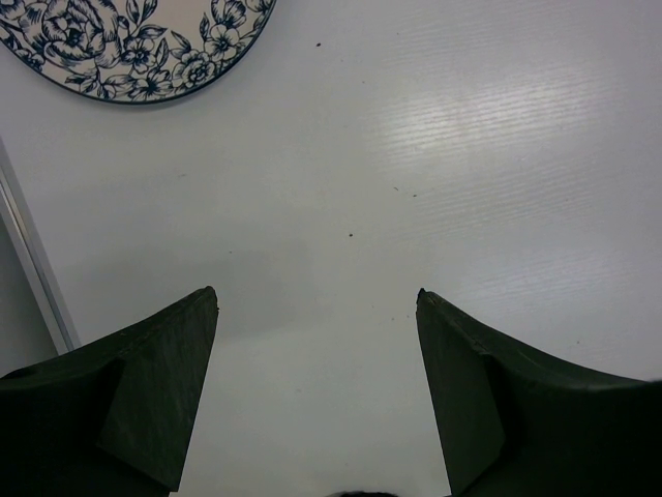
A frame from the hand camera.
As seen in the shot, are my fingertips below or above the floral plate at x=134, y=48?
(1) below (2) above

(1) below

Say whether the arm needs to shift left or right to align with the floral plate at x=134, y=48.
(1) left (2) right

(1) left

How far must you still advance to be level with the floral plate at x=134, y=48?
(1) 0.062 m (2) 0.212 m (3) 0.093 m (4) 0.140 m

(2) 0.212 m

